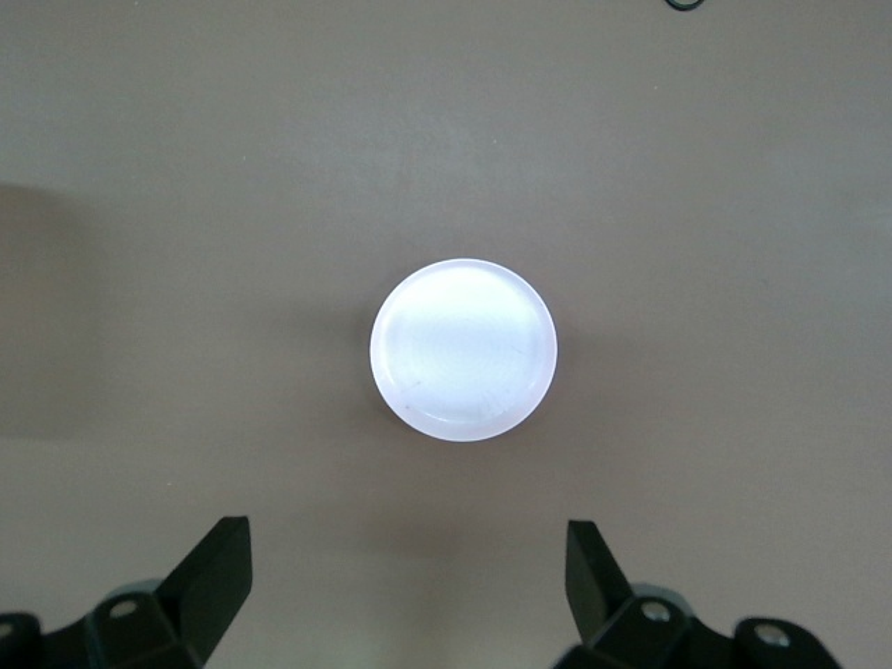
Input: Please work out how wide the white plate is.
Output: about 7.2 inches
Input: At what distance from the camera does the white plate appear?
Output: about 21.5 inches
